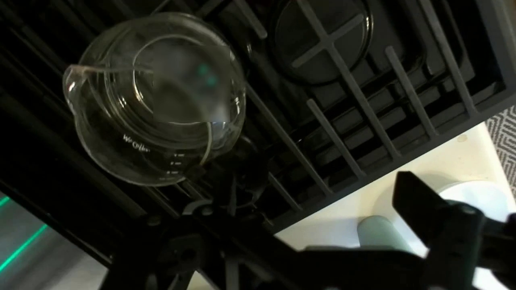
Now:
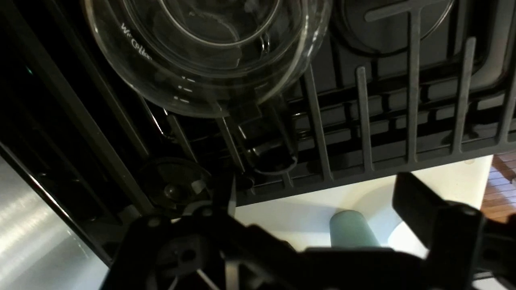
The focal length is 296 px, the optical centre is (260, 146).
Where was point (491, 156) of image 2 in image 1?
[480, 126]
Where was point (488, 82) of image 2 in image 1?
[438, 68]
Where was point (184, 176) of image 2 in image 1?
hidden
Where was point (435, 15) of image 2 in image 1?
[357, 39]
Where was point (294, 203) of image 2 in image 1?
[317, 224]
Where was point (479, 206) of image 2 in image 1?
[501, 176]
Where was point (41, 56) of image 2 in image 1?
[91, 170]
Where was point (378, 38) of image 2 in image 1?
[320, 72]
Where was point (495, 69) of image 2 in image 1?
[437, 57]
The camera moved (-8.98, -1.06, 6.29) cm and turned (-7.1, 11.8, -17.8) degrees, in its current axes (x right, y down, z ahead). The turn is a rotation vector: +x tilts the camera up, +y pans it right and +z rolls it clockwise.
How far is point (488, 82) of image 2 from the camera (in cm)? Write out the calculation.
Same point in image 1: (438, 68)
Lens distortion: small
Corrected for the turn = (438, 68) rotated by (7.1, -11.8, 17.8) degrees = (386, 84)
Disparity in x = 386 - 488 = -102 px
Pixels from centre = 386 - 260 = 126 px
Depth = (focal length × move right - pixels from centre × move ahead) / disparity = (296 × (-8.98) - 126 × 6.29) / (-102) = (-2658.08 - 792.54) / (-102) = -3450.62 / (-102) = 33.8 cm
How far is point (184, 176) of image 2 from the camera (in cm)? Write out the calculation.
Same point in image 1: hidden, so can't triangulate
Estimated depth ≈ 35.7 cm
